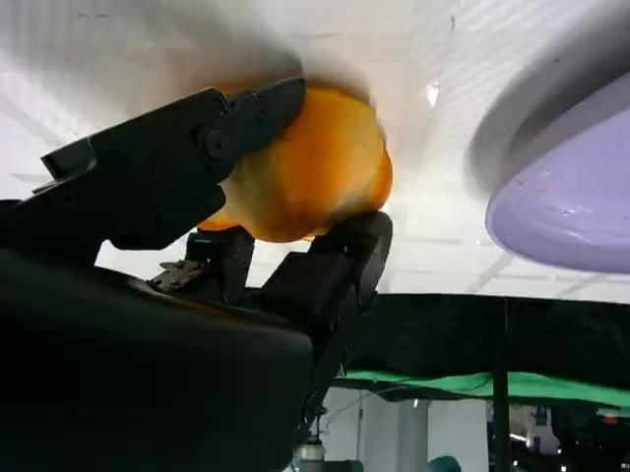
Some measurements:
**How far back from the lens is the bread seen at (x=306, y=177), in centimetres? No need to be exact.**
11 centimetres

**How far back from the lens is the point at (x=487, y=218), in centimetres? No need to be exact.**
16 centimetres

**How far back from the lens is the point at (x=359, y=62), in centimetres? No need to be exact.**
12 centimetres

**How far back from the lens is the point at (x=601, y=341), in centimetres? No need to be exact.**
67 centimetres

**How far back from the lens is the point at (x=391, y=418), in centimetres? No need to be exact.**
161 centimetres

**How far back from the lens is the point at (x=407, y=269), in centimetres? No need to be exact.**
37 centimetres

